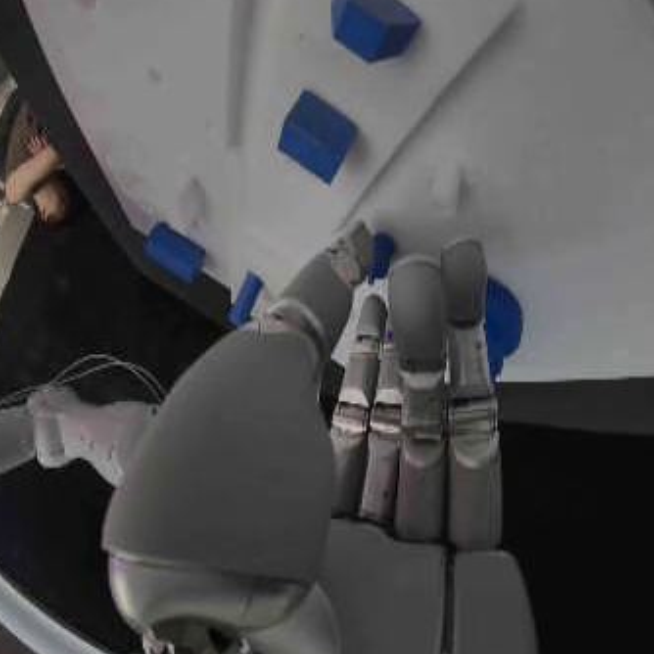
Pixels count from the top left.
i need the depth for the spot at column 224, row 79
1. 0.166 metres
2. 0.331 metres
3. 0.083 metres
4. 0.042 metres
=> 3
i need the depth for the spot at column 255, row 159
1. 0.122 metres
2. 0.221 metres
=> 1
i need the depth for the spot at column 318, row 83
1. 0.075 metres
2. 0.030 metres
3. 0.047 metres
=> 1
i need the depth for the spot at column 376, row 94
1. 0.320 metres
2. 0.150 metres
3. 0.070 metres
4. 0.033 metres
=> 3
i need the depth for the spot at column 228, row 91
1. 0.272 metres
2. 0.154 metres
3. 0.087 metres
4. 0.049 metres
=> 3
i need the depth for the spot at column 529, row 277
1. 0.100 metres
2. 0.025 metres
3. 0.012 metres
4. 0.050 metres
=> 1
